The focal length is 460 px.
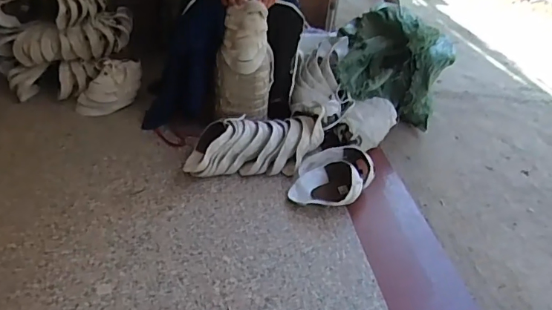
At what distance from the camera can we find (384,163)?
1607mm

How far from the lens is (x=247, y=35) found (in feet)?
4.593

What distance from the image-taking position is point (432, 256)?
124.9 cm

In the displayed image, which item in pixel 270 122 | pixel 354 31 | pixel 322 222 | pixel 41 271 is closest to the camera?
pixel 41 271

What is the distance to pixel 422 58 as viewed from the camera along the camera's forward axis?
179.0 centimetres

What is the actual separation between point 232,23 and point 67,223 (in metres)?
0.745

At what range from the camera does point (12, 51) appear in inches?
65.70

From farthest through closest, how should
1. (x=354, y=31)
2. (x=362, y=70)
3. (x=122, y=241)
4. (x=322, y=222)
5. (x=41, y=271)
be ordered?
(x=354, y=31), (x=362, y=70), (x=322, y=222), (x=122, y=241), (x=41, y=271)

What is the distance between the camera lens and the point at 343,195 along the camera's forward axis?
134.0 cm

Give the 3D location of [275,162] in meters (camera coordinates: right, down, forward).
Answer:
(-0.003, 0.023, 1.428)

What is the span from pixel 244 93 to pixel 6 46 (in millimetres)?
928

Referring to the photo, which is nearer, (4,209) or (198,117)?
(4,209)

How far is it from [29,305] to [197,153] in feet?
2.028

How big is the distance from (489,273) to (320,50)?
3.189 feet

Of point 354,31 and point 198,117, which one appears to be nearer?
point 198,117

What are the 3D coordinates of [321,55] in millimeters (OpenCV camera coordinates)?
(173, -381, 1760)

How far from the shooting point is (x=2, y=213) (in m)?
1.167

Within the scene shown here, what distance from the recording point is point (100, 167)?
1.376 m

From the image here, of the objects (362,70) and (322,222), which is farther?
(362,70)

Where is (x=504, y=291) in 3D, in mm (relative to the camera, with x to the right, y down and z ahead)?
(579, 347, 1191)

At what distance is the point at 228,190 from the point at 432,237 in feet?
1.926

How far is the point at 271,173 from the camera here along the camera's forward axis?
4.695ft

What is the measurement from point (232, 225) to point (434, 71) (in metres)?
1.056
